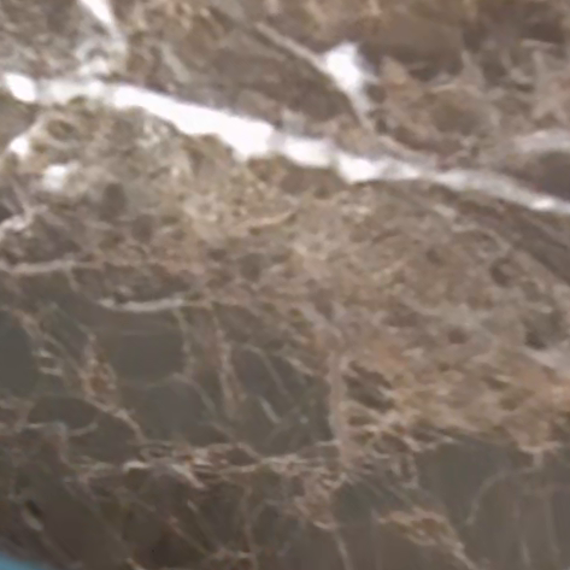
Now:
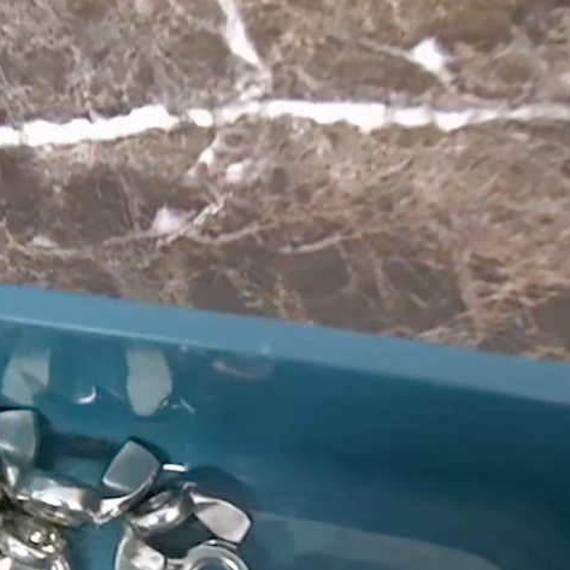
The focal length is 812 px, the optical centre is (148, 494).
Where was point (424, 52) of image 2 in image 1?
[340, 62]
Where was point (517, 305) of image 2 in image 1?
[398, 446]
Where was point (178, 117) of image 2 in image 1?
out of view
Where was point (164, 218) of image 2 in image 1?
out of view
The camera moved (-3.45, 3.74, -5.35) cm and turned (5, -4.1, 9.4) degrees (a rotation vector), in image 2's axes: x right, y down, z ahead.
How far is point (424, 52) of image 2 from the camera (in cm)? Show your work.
In image 1: (340, 62)
Lens distortion: small, but non-square pixels can throw off triangulation
Depth ≈ 19.5 cm
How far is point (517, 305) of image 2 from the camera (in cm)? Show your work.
In image 1: (398, 446)
Lens distortion: small, but non-square pixels can throw off triangulation
Depth ≈ 18.8 cm
